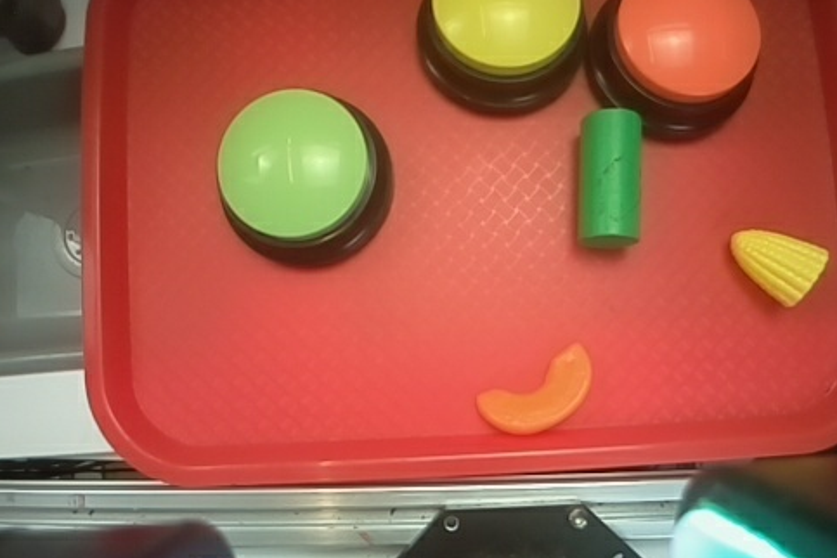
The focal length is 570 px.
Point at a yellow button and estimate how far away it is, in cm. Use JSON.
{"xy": [506, 9], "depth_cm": 26.3}
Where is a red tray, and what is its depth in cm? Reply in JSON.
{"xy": [427, 295], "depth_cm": 29.1}
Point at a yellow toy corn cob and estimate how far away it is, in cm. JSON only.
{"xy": [780, 266], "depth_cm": 27.2}
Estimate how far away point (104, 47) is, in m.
0.284
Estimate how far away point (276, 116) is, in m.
0.264
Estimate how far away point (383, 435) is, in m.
0.289
